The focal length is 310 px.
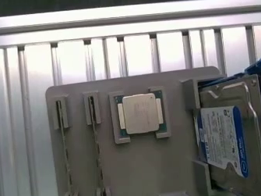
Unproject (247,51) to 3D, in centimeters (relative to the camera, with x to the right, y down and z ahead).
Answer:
(14.4, -5.7, 39.2)

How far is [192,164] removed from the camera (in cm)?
36.5

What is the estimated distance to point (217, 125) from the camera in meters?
0.30

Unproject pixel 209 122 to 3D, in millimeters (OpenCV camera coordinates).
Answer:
(79, 25, 318)

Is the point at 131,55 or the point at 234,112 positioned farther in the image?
the point at 131,55

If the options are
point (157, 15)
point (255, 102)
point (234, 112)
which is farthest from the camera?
point (157, 15)

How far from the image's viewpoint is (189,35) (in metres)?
0.39

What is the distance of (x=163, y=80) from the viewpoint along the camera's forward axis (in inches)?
14.54

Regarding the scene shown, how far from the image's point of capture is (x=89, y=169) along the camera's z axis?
34.9cm

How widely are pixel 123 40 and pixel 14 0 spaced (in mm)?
966

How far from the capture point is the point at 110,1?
1.23m

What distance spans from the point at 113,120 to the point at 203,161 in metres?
0.11

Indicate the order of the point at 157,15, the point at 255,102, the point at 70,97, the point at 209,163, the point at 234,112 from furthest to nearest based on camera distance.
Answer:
the point at 157,15
the point at 70,97
the point at 209,163
the point at 234,112
the point at 255,102

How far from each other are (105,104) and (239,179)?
16.4 centimetres

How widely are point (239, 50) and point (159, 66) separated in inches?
3.94

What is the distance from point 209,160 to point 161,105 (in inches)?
3.13

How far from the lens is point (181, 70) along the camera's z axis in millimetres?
373

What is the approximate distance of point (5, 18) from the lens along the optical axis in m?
0.36

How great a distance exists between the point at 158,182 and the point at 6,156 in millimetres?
181

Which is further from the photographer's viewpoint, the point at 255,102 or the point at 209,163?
the point at 209,163

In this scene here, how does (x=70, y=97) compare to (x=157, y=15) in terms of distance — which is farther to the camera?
(x=157, y=15)

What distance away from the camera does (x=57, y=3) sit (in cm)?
119.6

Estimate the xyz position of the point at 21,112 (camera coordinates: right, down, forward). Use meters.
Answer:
(-0.129, 0.018, 0.354)
